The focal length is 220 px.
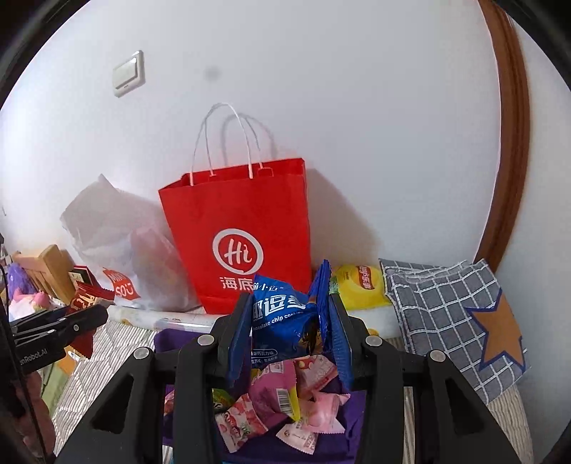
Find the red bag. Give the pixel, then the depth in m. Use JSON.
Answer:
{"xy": [242, 232], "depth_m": 0.315}

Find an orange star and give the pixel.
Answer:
(501, 331)

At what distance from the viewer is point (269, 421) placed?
0.209 m

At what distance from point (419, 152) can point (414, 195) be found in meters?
0.086

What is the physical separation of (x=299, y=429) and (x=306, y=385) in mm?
66

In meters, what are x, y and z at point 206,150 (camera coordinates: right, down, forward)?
(-0.152, -0.168, 0.352)

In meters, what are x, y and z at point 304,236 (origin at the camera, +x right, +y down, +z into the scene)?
(0.020, -0.009, 0.303)

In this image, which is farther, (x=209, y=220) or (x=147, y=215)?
(x=147, y=215)

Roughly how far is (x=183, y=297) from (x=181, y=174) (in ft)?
0.824

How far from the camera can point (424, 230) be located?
0.413 meters

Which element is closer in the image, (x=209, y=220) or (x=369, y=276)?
(x=209, y=220)

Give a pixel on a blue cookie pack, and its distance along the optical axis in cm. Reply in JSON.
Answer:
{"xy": [281, 314], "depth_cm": 10.5}

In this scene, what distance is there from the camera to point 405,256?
1.478 feet

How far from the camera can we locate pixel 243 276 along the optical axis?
1.177ft

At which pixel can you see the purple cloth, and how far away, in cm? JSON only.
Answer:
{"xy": [355, 410], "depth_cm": 20.6}

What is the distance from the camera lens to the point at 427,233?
416 millimetres

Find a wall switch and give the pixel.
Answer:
(129, 72)

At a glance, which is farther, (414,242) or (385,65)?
(414,242)

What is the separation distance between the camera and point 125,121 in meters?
0.310

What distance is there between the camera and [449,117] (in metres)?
0.280

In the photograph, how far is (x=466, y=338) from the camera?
260 millimetres
